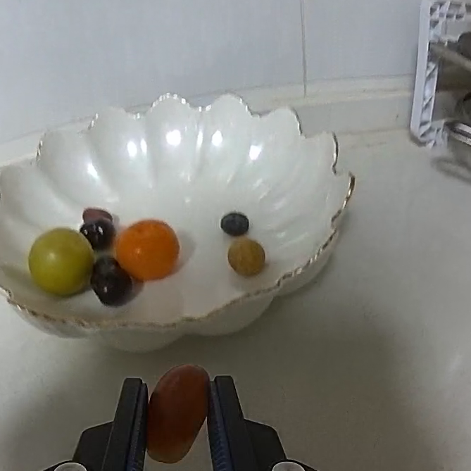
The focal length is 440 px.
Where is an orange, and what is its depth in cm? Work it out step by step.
Location: (144, 248)
Endpoints: (120, 264), (176, 236)
Apparent size = √((176 − 120)² + (264 − 236)²) = 63 px
True size ≈ 4.4 cm
Depth = focal length × true size ÷ apparent size = 440 × 4.4 ÷ 63 = 30.7 cm
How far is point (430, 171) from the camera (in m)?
0.385
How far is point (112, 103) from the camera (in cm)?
42.2
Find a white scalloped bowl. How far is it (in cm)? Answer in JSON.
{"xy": [184, 165], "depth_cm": 41.1}
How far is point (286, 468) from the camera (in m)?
0.081
